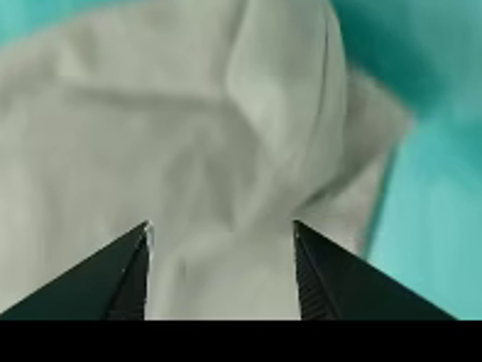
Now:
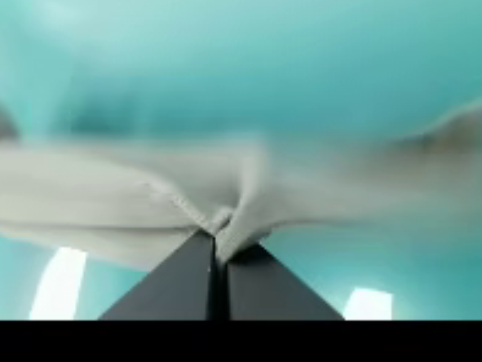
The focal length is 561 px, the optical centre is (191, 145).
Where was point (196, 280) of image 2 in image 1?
on the gripper
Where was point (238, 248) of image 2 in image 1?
on the gripper
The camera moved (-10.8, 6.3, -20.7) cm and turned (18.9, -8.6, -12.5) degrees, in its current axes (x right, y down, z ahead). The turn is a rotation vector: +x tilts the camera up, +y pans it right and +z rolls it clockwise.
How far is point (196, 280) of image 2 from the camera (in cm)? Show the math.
Same point in image 1: it moves with the camera, so can't triangulate
Depth ≈ 12.4 cm
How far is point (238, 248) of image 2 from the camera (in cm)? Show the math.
Same point in image 1: it moves with the camera, so can't triangulate
Depth ≈ 14.3 cm
